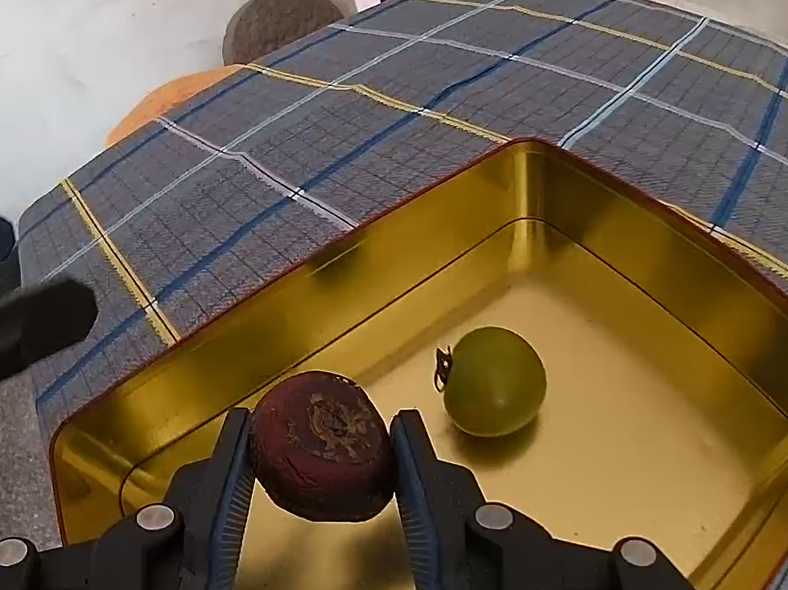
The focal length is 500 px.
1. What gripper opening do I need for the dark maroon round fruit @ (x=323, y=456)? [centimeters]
3.1 cm.
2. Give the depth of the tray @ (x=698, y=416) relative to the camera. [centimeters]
14.0 cm.
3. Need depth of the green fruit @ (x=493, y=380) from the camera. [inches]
5.9 in.
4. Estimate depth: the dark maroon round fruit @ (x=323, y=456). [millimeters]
102 mm.
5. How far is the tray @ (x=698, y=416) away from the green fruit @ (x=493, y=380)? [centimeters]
8.7 cm.
